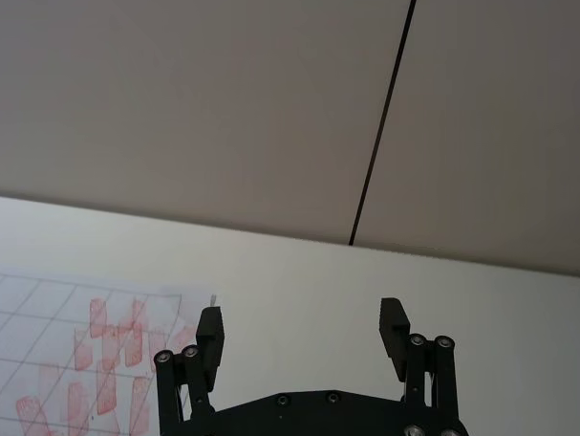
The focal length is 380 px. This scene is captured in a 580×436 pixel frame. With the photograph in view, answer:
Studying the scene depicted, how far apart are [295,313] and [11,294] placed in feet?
0.832

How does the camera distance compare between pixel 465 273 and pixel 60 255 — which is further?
pixel 465 273

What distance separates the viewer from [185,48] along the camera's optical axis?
32.7cm

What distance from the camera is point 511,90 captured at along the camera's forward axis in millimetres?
316

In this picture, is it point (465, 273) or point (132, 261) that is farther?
point (465, 273)

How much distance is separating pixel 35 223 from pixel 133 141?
135 millimetres

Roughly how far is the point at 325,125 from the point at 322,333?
0.192 meters

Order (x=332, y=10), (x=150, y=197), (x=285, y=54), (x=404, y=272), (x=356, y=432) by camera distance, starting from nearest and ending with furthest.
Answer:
(x=356, y=432)
(x=332, y=10)
(x=285, y=54)
(x=404, y=272)
(x=150, y=197)

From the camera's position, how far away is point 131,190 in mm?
433

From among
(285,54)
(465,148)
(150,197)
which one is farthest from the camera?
(150,197)

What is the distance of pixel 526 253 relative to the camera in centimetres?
42.7

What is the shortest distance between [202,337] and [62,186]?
377mm

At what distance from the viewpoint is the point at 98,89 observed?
14.21 inches

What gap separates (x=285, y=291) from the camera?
1.200 ft

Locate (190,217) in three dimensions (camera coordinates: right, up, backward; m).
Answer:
(-0.118, 0.001, -0.446)

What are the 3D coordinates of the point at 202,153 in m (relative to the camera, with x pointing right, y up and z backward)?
(-0.092, 0.067, -0.393)

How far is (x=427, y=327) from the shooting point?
1.158 ft

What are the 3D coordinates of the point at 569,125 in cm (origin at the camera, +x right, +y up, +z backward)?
(24.7, 8.2, -32.9)

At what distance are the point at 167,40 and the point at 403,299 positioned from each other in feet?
1.063

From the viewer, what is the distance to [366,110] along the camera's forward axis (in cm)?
34.2

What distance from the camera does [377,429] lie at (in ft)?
0.330

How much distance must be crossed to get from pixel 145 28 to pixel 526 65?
1.044ft

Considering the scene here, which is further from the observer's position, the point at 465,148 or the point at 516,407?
the point at 465,148
